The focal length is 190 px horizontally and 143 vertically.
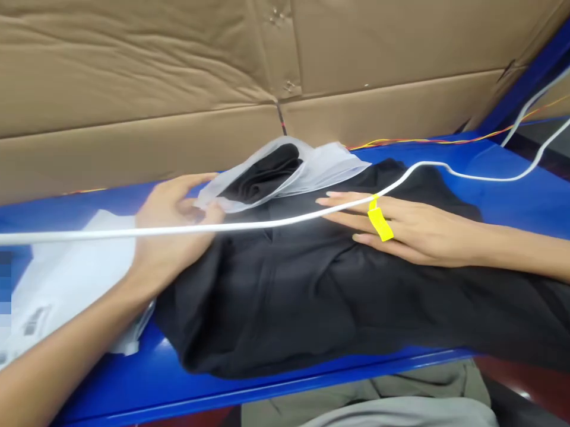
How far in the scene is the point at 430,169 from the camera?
0.238m

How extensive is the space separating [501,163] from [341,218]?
1.535 feet

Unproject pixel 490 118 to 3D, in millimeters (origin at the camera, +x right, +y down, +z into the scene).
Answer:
(386, -239, 305)

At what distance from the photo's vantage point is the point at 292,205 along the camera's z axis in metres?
0.259

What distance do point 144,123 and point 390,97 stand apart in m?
0.388

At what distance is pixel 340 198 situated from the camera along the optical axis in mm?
201

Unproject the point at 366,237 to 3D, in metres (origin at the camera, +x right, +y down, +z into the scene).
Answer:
(0.081, 0.032, 0.175)

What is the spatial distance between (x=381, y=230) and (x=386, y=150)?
0.313 meters

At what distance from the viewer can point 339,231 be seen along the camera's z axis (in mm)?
209

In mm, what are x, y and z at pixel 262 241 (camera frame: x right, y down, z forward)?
(-24, 43, 217)

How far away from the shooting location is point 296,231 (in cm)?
22.1

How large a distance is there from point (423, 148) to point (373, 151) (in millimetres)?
100

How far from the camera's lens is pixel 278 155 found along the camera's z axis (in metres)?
0.267

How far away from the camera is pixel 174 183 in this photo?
0.218 metres

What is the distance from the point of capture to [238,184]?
0.794ft

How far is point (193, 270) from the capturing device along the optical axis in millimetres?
204
